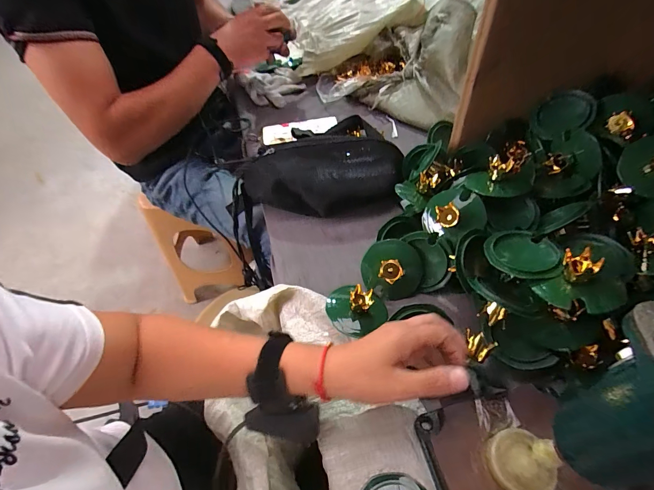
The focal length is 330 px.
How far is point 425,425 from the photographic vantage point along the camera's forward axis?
335mm

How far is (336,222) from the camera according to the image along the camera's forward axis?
0.530 m

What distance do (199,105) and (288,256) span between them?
36.4 centimetres

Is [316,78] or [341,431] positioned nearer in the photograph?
[341,431]

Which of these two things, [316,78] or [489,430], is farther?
[316,78]

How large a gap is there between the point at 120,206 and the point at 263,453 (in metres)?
1.827

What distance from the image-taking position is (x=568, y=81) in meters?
0.485

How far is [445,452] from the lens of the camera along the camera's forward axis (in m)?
0.296

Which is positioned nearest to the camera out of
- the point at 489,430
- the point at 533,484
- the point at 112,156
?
the point at 533,484

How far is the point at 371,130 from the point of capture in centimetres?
65.5

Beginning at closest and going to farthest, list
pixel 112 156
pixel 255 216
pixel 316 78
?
pixel 112 156 < pixel 255 216 < pixel 316 78

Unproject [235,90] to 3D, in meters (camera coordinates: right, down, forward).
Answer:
(-0.242, -0.408, 0.881)

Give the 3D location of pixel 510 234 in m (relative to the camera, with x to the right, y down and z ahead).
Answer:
(0.211, -0.012, 0.385)

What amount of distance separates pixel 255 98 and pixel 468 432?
2.677ft

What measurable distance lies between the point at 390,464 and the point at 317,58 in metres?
0.864

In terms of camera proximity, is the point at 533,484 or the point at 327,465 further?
the point at 327,465

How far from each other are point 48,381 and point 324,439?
240mm

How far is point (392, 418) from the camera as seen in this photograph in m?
0.341

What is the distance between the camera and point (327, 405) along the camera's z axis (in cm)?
35.4

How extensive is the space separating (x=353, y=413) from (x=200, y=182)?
1.997ft

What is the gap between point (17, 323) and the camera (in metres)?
0.215

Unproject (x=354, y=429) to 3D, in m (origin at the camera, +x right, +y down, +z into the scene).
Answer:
(0.028, 0.186, 0.337)

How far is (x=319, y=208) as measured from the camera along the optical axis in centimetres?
54.1
